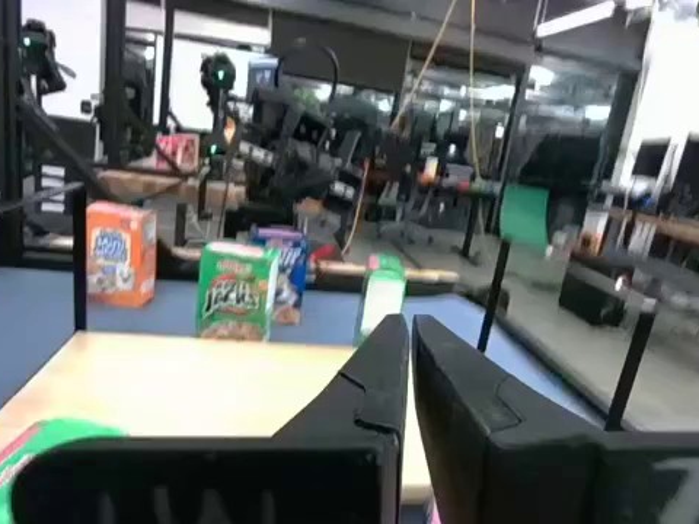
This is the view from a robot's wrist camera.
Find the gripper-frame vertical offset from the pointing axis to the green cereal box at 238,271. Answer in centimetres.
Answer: It's 12.4 centimetres down in the gripper's frame.
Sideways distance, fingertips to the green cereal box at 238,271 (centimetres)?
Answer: About 14.9 centimetres left, I think.
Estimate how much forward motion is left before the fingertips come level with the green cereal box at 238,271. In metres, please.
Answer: Approx. 0.354 metres.
